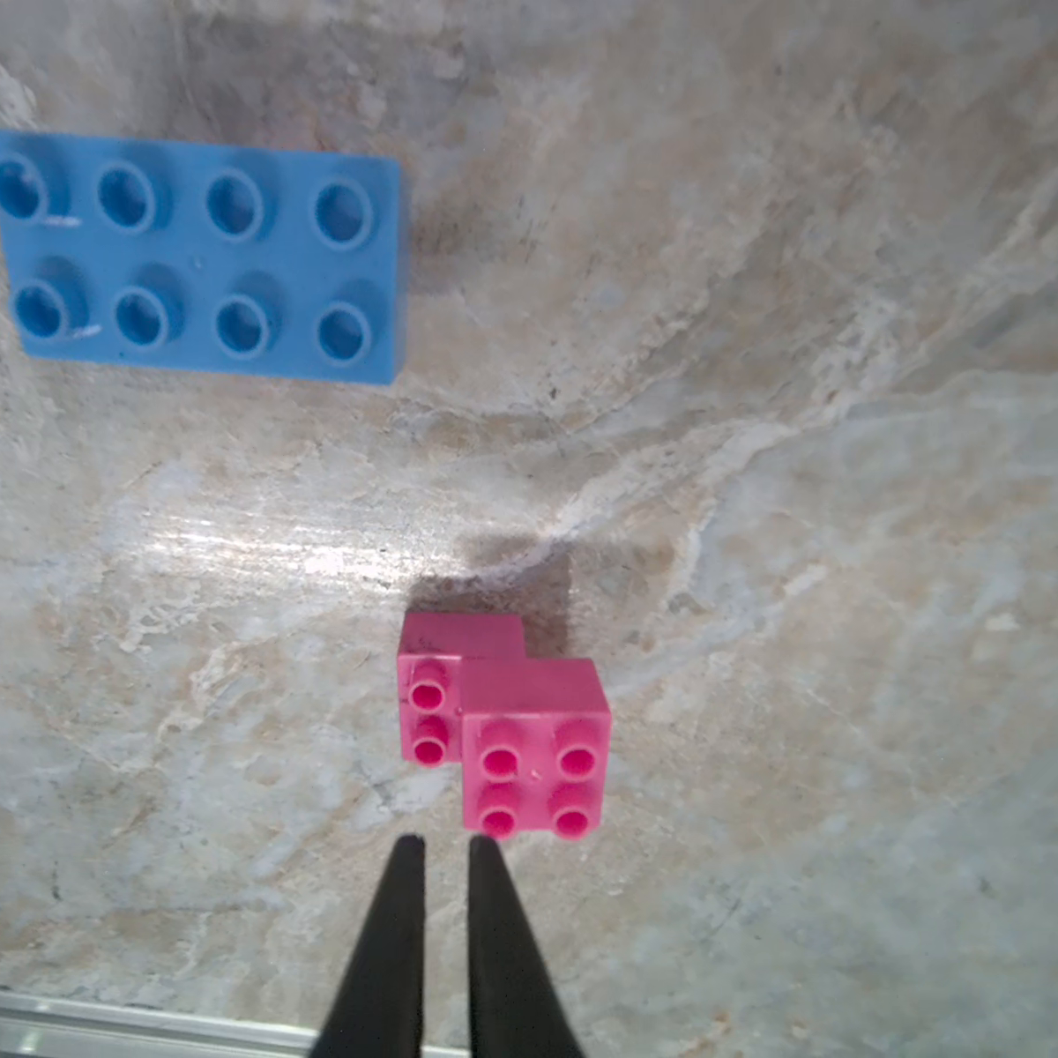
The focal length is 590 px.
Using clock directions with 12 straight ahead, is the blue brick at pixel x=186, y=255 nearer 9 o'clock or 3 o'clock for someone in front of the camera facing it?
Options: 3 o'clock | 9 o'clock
3 o'clock
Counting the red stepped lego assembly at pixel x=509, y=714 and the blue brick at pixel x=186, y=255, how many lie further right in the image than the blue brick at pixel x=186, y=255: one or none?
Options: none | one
one
